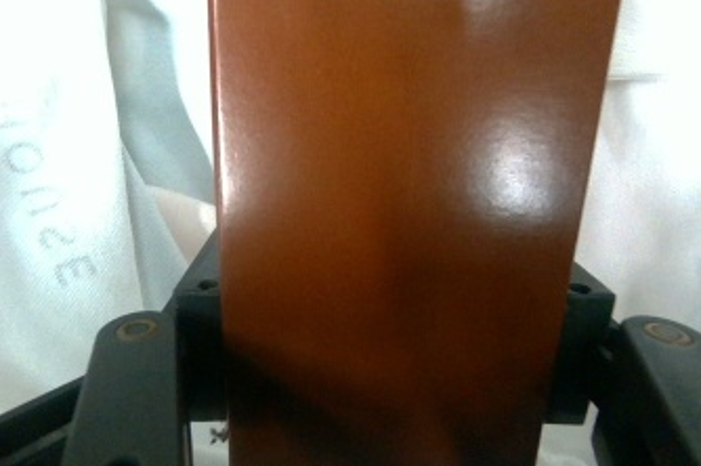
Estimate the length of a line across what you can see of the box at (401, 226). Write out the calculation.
Actual size: about 5.4 cm
Edge pixels: (219, 226), (578, 226)
Size in pixels = 578 - 219 = 359 px
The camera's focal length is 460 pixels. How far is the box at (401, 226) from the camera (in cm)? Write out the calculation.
Depth = focal length * actual size / size in pixels = 460 * 5.4 / 359 = 6.9 cm
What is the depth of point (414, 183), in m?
0.067
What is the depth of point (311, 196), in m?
0.068
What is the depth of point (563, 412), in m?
0.079
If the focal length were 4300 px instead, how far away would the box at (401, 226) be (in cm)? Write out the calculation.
Depth = focal length * actual size / size in pixels = 4300 * 5.4 / 359 = 64.7 cm
